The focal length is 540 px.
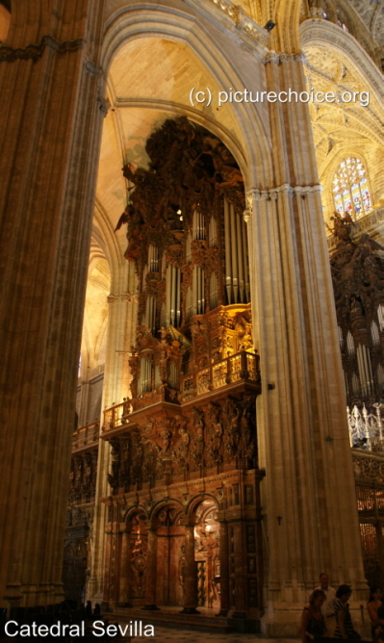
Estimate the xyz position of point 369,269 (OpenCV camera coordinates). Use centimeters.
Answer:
(613, -181, 1869)

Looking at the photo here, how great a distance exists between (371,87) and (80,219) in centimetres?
1537

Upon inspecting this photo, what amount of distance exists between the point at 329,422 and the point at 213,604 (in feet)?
18.2

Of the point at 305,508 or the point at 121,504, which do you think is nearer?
the point at 305,508

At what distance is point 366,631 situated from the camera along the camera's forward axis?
31.1 feet

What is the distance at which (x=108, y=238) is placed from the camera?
64.2ft

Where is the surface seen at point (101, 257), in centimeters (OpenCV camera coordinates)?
(-395, -279, 2356)

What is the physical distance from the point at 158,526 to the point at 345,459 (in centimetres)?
540

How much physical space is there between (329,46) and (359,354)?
1069cm

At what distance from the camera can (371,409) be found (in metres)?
16.5

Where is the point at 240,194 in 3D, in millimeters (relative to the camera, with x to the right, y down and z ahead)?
(1368, -3598, 15359)

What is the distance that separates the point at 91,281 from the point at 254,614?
59.7ft

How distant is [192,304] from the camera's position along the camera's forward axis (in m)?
14.8

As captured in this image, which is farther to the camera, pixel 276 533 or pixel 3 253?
pixel 276 533

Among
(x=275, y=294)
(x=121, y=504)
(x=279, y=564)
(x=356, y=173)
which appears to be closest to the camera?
(x=279, y=564)

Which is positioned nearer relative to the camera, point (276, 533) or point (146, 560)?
point (276, 533)

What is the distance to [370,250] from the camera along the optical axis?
747 inches

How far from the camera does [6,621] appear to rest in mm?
6066

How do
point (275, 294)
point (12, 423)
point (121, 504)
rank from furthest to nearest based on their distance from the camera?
point (121, 504), point (275, 294), point (12, 423)

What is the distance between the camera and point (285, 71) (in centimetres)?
1516

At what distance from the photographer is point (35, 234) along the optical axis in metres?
8.50

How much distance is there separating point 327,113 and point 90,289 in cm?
1309

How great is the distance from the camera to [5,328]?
7.85 metres
